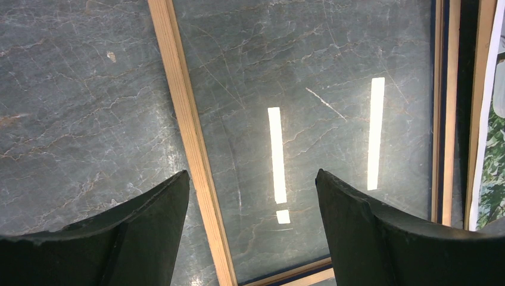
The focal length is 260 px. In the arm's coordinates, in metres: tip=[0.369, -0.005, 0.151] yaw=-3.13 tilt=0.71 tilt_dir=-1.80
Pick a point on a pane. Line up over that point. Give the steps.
Pane: at (292, 56)
Where the gripper would land: (228, 136)
Error right in the image ≈ 0.071 m
Error up in the image ≈ 0.086 m
Image right, in the arm's axes = (cos(yaw), sin(yaw)) = (cos(-3.13), sin(-3.13)) = (-1.000, -0.012)
Image up, in the arm's axes = (-sin(yaw), cos(yaw)) = (0.012, -1.000)
Move = error right * image right + error up * image up = 0.071 * (-1.000, -0.012) + 0.086 * (0.012, -1.000) = (-0.070, -0.087) m
Goal = tip + move = (0.369, -0.005) + (-0.070, -0.087) = (0.299, -0.092) m
Distance to move = sqrt((-0.070)^2 + (-0.087)^2) = 0.112 m
Lined up to begin with (within 0.02 m)? 0.112 >= 0.02, so no
